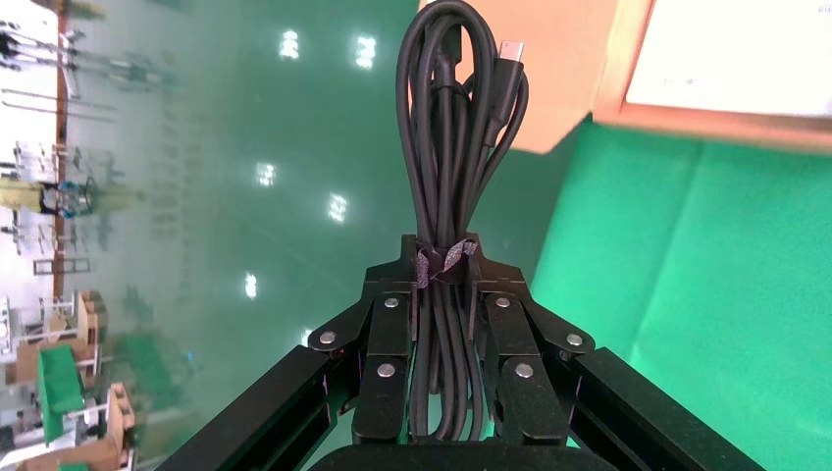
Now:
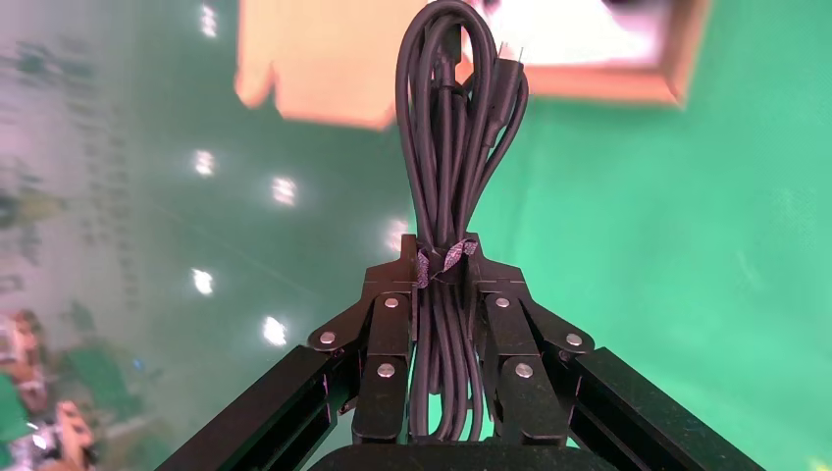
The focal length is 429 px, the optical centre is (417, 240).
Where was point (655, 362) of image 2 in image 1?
[811, 379]
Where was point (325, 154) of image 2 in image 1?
hidden
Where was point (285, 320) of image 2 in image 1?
hidden
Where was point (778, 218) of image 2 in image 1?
out of view
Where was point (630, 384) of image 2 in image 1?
on the gripper
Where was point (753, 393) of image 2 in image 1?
out of view
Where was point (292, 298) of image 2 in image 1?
hidden
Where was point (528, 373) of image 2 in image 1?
on the gripper
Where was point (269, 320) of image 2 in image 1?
hidden
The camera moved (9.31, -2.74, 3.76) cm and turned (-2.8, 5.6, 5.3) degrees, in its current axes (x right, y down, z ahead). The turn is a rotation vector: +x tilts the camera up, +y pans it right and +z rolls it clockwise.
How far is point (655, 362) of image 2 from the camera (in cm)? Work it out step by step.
Same point in image 1: (811, 379)
Lens distortion: small
Without the rotation = (811, 379) rotated by (2.8, -5.6, -5.3) degrees = (745, 315)
Disparity in x = 745 - 655 = 90 px
Pixels from centre = 745 - 417 = 328 px
Depth = (focal length * move right - pixels from centre * move ahead) / disparity = (429 * 9.31 - 328 * 3.76) / 90 = (3993.99 - 1233.28) / 90 = 2760.71 / 90 = 30.7 cm
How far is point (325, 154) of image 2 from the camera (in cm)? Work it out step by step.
Same point in image 1: hidden, so can't triangulate
Depth by eye: about 45.8 cm
